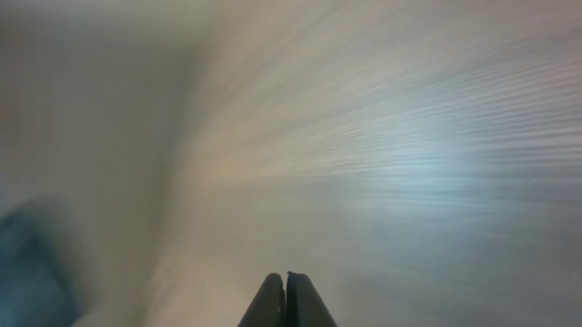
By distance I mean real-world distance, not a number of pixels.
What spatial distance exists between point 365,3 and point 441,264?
0.20 m

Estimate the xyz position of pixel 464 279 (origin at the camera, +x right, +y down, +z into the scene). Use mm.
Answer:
(83, 56, 170)

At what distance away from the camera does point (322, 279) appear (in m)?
0.27

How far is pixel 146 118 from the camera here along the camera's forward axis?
91.5cm

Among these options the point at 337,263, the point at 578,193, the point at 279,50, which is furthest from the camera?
the point at 279,50

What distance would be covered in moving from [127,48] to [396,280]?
0.93 metres

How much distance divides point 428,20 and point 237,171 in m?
0.30

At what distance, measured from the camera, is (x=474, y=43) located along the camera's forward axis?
7.37 inches

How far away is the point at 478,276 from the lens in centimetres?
16.5

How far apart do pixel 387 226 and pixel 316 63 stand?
0.17 m

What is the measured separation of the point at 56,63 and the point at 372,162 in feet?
2.89

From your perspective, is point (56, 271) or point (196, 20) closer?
point (56, 271)

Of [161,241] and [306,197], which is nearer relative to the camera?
[306,197]

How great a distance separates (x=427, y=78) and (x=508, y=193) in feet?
0.28

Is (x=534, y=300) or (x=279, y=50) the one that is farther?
(x=279, y=50)

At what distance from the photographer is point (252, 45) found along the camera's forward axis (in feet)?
1.61

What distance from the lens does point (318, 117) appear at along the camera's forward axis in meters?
0.31

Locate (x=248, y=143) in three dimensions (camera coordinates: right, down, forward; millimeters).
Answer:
(-52, -24, 440)

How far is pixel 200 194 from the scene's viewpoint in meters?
0.59

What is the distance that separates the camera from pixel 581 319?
0.13 m

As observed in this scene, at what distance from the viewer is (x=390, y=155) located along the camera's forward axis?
0.747 ft

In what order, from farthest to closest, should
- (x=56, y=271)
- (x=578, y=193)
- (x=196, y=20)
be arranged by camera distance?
1. (x=196, y=20)
2. (x=56, y=271)
3. (x=578, y=193)

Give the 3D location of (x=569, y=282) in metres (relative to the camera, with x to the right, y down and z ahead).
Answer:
(0.106, 0.045, 0.134)
